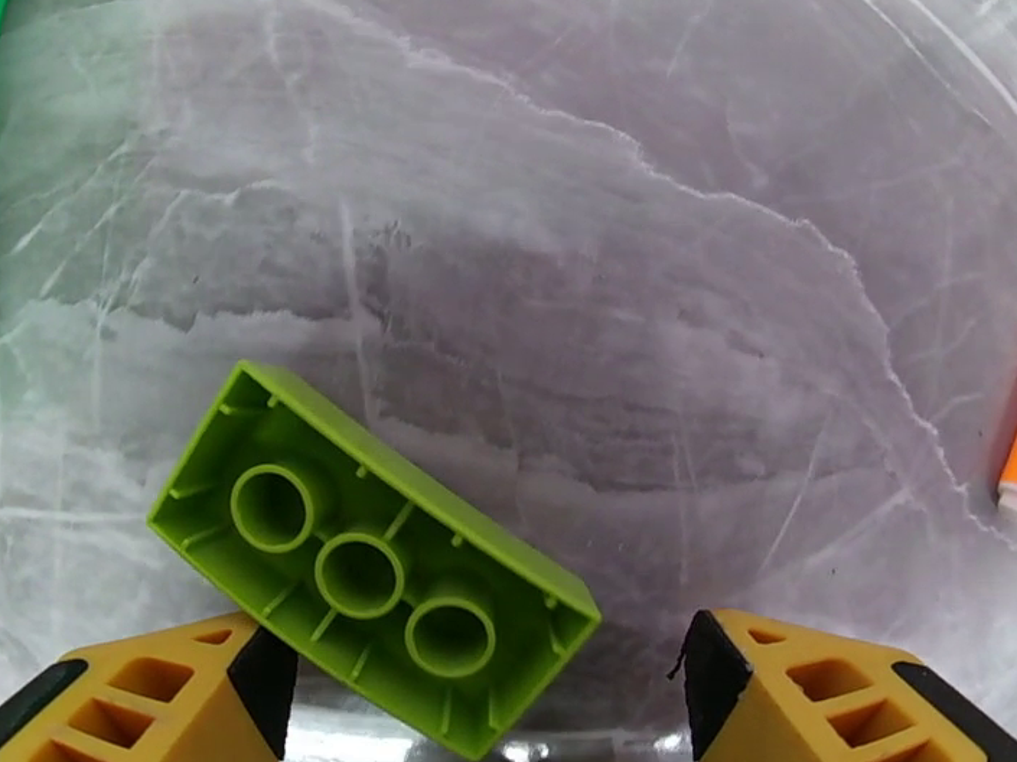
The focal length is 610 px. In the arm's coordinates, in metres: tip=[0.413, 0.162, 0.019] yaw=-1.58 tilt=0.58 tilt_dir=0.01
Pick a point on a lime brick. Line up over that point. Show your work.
Lime brick: at (375, 579)
Where the gripper would land: (497, 645)
Gap right in the picture ≈ -0.019 m
Gap up in the picture ≈ 0.013 m
Picture right, in the arm's axes = (cos(yaw), sin(yaw)) = (cos(-1.58), sin(-1.58)) = (-0.009, -1.000)
Picture up, in the arm's axes = (-sin(yaw), cos(yaw)) = (1.000, -0.009)
Move = gap right × picture right + gap up × picture up = -0.019 × (-0.009, -1.000) + 0.013 × (1.000, -0.009) = (0.013, 0.019) m
New position = tip + move = (0.413, 0.162) + (0.013, 0.019) = (0.426, 0.181) m
Length of the move = √(0.013² + 0.019²) = 0.023 m
Already lined up (within 0.02 m)? 0.023 ≥ 0.02, so no
